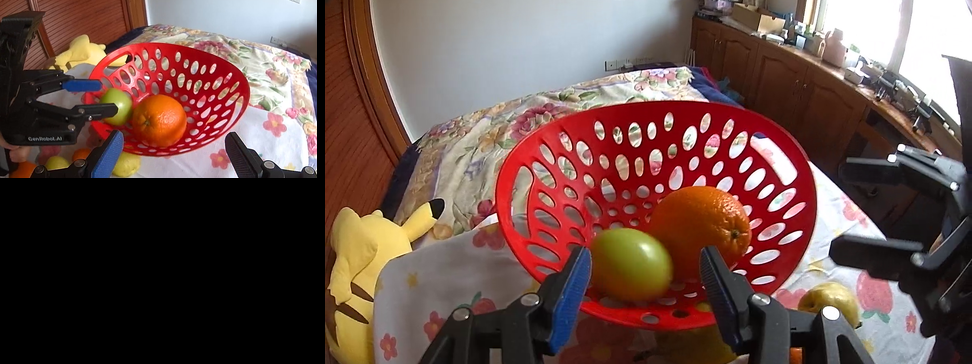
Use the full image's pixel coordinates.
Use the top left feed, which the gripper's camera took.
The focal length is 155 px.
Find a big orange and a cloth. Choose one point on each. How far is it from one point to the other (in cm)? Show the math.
Big orange: at (159, 120), depth ≈ 18.2 cm
Cloth: at (273, 150), depth ≈ 21.3 cm
Difference across the image ≈ 20.2 cm
Depth difference = 21.3 − 18.2 = 3.1 cm
Total distance = √(difference across the image² + depth difference²) = √(20.2² + 3.1²) = 20.4 cm
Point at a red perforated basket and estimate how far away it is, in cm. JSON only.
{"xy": [238, 85], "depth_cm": 21.5}
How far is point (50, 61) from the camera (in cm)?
52.1
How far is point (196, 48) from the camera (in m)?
1.029
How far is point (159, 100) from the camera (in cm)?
19.7
